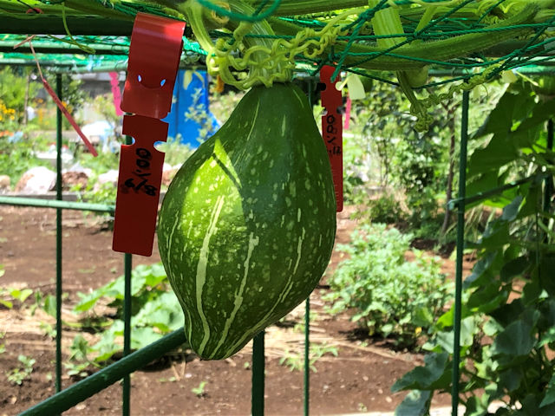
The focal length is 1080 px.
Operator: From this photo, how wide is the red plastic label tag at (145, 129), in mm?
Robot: approx. 29 mm
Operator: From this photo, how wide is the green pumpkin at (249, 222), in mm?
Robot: approx. 111 mm
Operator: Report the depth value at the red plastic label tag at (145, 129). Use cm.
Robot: approx. 73.6 cm
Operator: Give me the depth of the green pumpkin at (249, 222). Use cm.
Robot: approx. 67.8 cm
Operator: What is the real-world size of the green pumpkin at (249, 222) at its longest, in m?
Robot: approx. 0.183 m
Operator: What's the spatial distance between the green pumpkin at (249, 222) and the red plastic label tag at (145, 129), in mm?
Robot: approx. 112 mm
